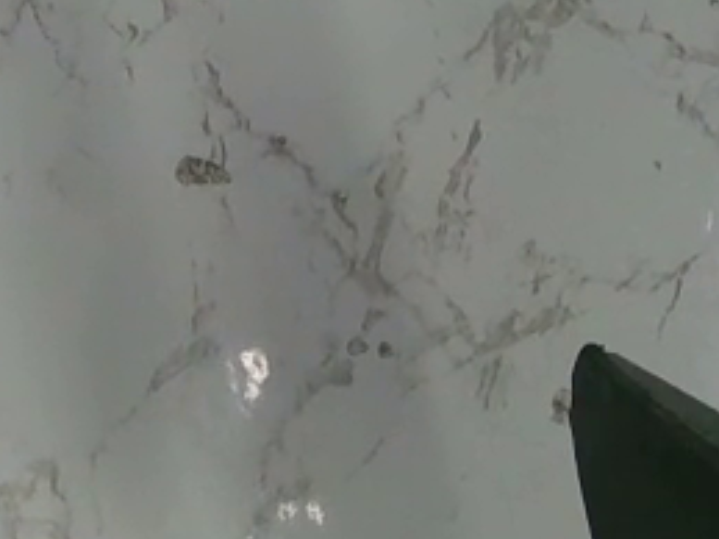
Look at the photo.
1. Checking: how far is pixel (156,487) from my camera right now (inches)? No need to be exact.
9 inches
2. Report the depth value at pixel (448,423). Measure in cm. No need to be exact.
21 centimetres
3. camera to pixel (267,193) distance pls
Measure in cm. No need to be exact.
21 centimetres
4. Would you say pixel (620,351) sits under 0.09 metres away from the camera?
no
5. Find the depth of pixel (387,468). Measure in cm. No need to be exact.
21 centimetres
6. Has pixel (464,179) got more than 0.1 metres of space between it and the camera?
yes
